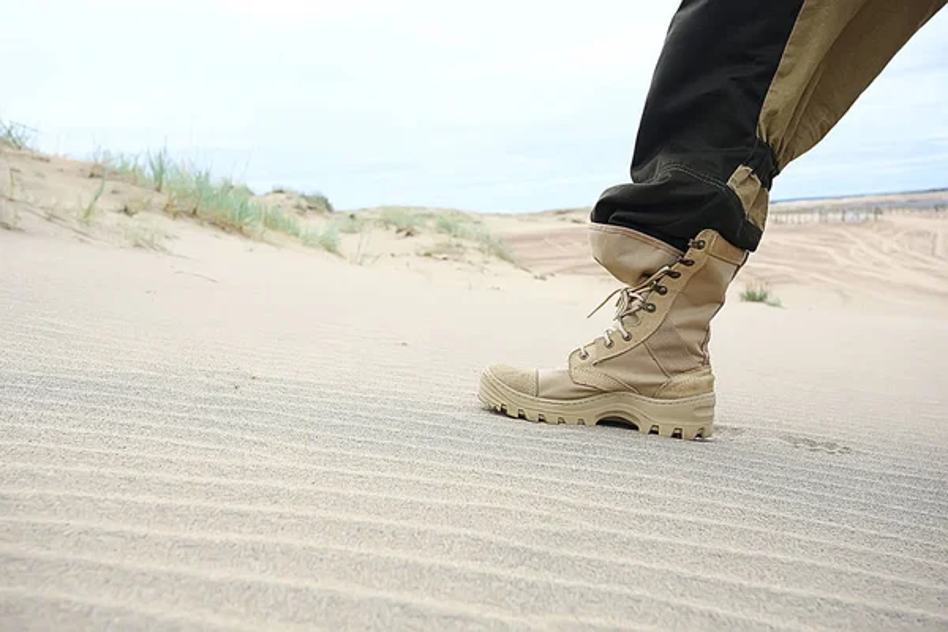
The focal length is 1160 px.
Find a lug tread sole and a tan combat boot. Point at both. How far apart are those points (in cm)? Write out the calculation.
Lug tread sole: pixel (604, 408), depth ≈ 149.2 cm
Tan combat boot: pixel (637, 342), depth ≈ 147.9 cm
Difference in the image plane ≈ 9.5 cm
Depth difference = 149.2 - 147.9 = 1.3 cm
Distance = √(difference in the image plane² + depth difference²) = √(9.5² + 1.3²) = 9.6 cm
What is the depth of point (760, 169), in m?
1.370
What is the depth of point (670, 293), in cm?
144.6
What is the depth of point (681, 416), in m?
1.469
